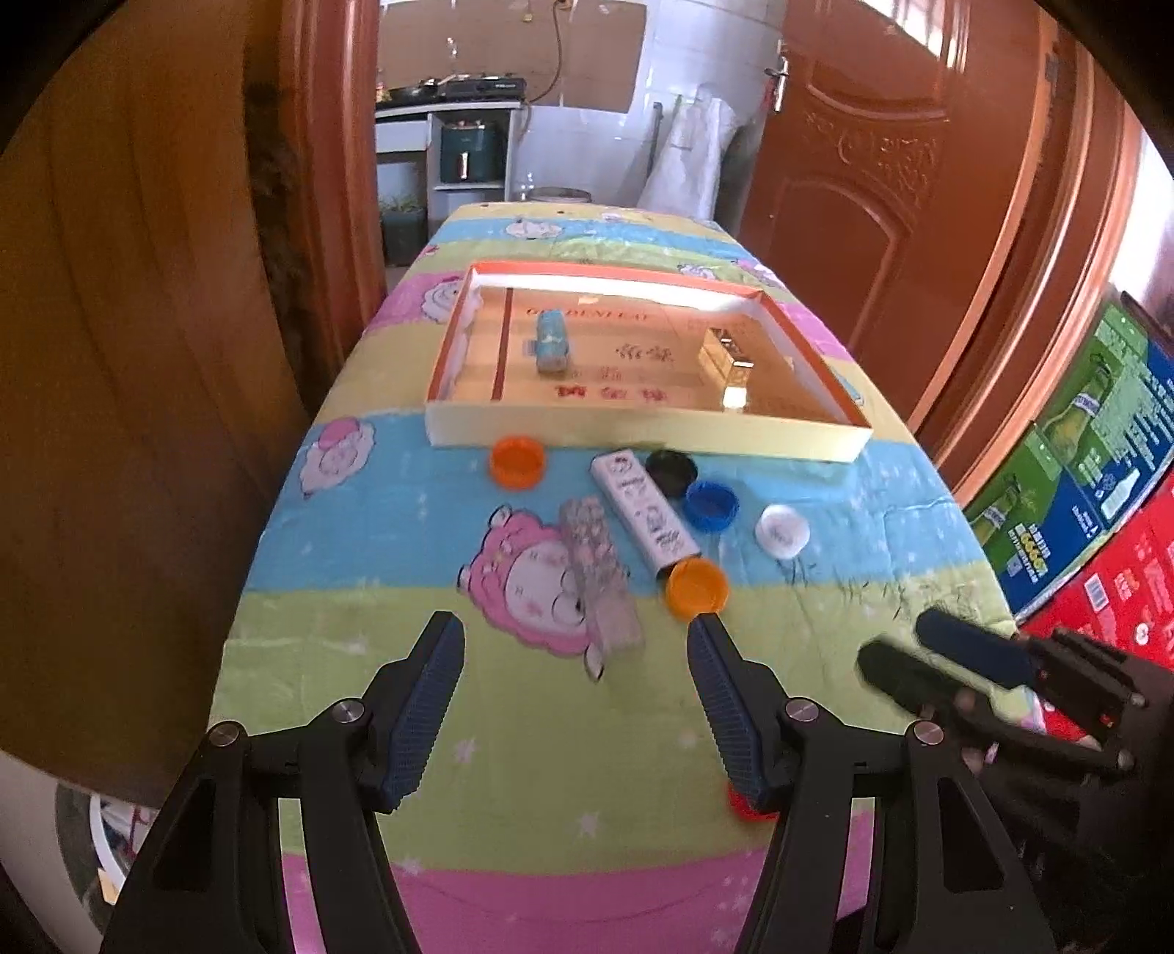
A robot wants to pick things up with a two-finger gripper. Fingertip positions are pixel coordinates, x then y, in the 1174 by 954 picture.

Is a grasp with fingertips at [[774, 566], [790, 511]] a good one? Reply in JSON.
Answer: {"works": true}

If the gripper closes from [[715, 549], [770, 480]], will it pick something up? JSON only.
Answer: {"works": false, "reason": "slips"}

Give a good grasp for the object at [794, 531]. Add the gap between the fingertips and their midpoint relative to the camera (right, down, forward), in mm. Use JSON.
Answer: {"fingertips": [[743, 564], [809, 510]], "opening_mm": 71, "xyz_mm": [113, 19, 238]}

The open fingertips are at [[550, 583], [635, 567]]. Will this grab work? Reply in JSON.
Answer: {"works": true}

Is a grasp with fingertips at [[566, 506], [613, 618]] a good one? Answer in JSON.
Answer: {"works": false, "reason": "finger_hits_object"}

